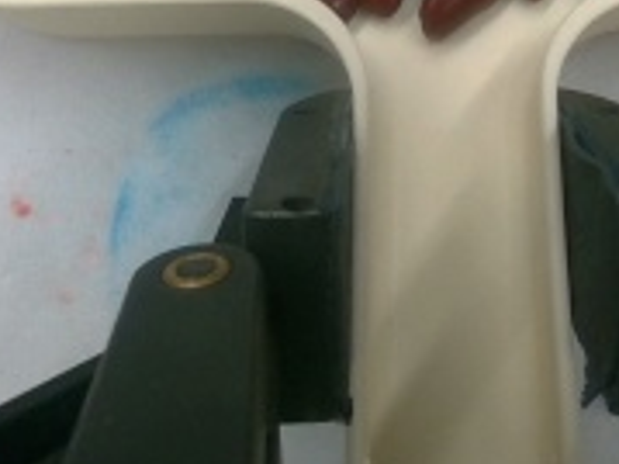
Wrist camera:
<question>Depth reading at point (582, 327), in centimeters? Tell me briefly.</question>
<answer>From the viewpoint of this photo, point (582, 327) is 8.4 cm away.</answer>
<question>Say how far point (558, 386) is from point (520, 240). Use centimeters. Tell me briefly.</question>
<answer>distance from point (558, 386) to point (520, 240) is roughly 2.0 cm</answer>
<question>Compute the norm of the vector from point (572, 264) to point (582, 327). Use centimeters. Tell me briefly.</question>
<answer>From point (572, 264) to point (582, 327) it is 0.7 cm.</answer>
<question>Tell me the distance from the viewpoint to point (520, 240). Use centimeters. Tell me briefly.</question>
<answer>The z-distance from the camera to point (520, 240) is 9.8 cm.</answer>
